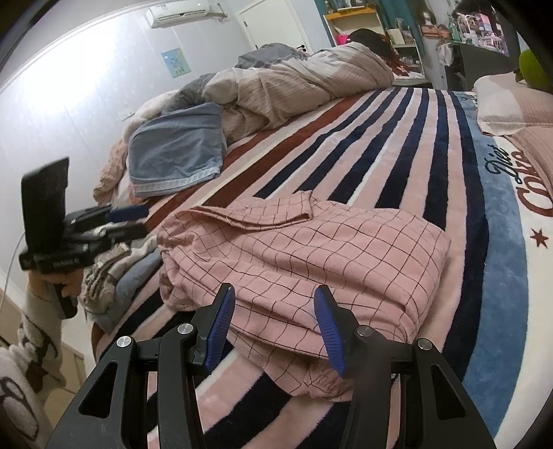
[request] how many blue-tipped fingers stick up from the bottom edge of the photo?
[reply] there are two blue-tipped fingers at the bottom edge.
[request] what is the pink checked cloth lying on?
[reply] it's lying on a bed with a striped cover.
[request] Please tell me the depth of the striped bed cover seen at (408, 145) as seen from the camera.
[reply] Depth: 33.1 centimeters.
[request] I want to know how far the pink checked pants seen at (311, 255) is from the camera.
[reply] It's roughly 15.3 centimeters from the lens.
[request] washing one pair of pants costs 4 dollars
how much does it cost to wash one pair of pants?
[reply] it costs 4 dollars.
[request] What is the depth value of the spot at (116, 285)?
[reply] Looks like 26.9 centimeters.
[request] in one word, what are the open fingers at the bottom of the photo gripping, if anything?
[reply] nothing
